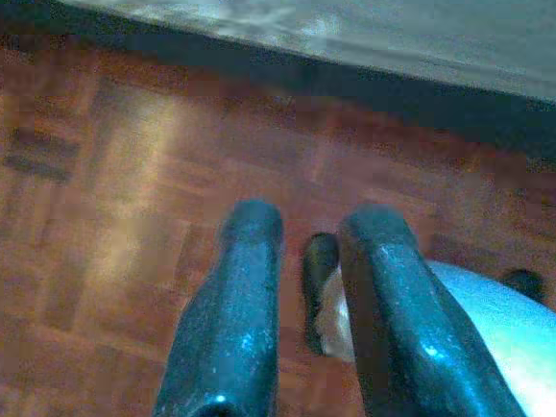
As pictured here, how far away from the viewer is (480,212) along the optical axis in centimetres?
64.3

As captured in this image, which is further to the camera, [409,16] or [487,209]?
[487,209]

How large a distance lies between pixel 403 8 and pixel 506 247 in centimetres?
48.0

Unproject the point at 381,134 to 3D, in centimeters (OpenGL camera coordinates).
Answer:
(17.3, 12.3, -64.2)

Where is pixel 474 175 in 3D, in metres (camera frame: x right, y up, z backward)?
(0.329, 0.056, -0.638)

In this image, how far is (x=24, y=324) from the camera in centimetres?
65.4

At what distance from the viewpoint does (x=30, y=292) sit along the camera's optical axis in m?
0.653

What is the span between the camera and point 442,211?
0.645 metres

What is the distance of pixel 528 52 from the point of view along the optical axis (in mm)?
347

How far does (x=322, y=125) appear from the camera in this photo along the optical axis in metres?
0.649

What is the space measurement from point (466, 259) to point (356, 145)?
0.269 m

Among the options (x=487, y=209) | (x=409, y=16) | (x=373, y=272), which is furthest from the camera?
(x=487, y=209)

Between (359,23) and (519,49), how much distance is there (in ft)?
0.488

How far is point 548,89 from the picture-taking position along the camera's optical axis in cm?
39.6

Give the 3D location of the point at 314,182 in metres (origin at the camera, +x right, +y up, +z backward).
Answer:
(0.061, 0.045, -0.650)

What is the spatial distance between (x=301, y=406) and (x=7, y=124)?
2.257 ft

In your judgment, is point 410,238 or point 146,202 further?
point 146,202

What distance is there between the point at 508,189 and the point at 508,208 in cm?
3.1

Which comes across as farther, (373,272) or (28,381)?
(28,381)

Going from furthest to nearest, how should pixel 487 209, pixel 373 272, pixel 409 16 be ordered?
pixel 487 209 → pixel 409 16 → pixel 373 272

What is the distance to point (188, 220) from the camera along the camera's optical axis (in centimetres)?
65.2

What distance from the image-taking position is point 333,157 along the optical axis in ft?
2.124

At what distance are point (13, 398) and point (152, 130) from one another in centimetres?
51.4
